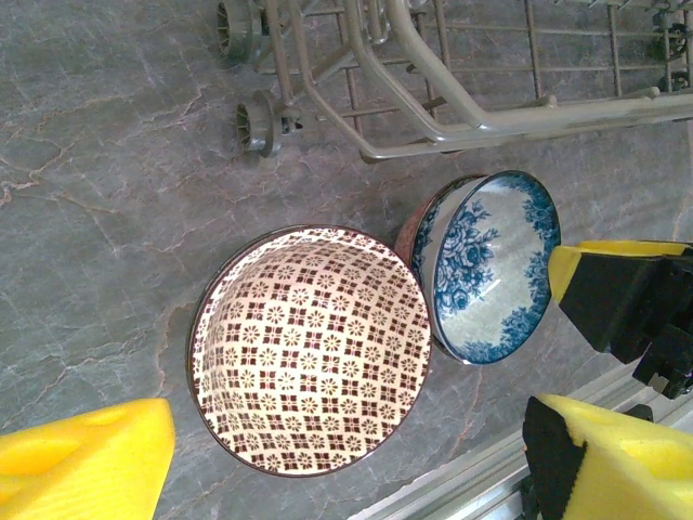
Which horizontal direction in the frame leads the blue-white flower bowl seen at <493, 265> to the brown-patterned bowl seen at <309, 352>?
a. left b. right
a
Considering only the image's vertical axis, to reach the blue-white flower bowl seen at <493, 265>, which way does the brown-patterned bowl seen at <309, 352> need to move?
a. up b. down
a
